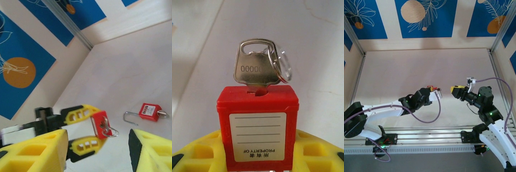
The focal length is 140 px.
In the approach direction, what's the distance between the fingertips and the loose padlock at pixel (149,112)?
Around 21.5 cm to go.
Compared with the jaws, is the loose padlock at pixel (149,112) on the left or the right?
I'm going with right.
